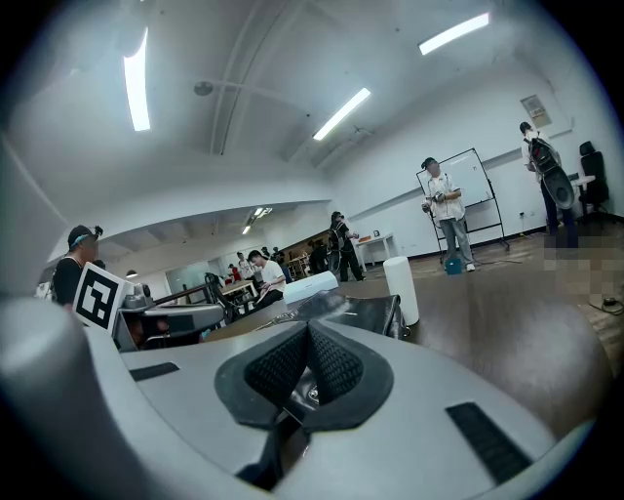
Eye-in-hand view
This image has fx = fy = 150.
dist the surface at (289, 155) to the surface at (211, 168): 1.9 m
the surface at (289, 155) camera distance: 3.3 m
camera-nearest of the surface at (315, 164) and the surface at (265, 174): the surface at (265, 174)
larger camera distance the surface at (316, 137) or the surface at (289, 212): the surface at (289, 212)
